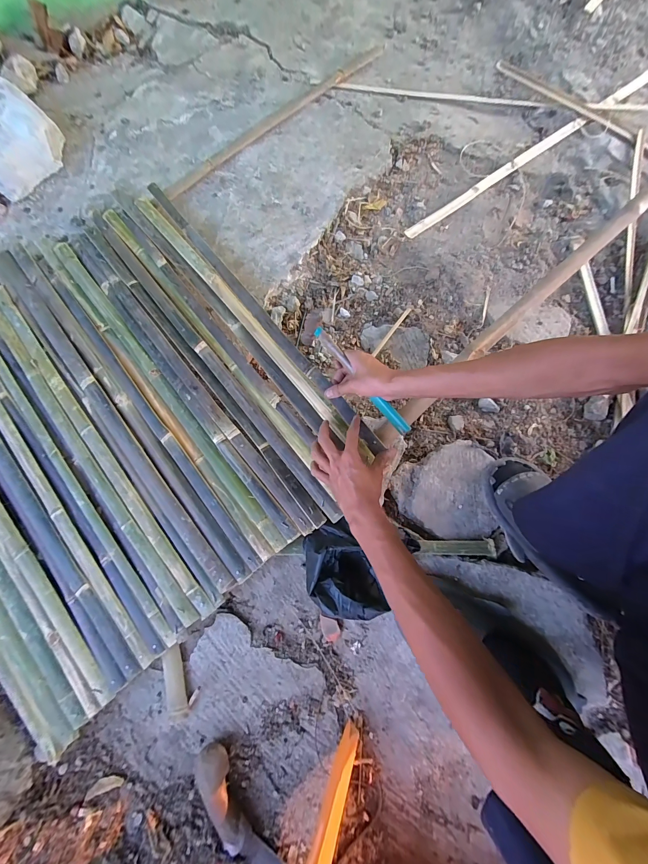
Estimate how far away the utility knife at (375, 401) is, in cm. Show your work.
Edges: (315, 330), (407, 433)
Real span across the view: about 25.9 cm
Apparent span = sqrt((407 - 315)^2 + (433 - 330)^2) = 138 px
Focal length: about 300 px
Depth = focal length * real span / apparent span = 300 * 25.9 / 138 = 56.3 cm
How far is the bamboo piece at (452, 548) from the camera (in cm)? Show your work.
Edges: (420, 549), (496, 549)
Real span across the view: about 14.5 cm
Apparent span = 496 - 420 = 76 px
Depth = focal length * real span / apparent span = 300 * 14.5 / 76 = 57.2 cm
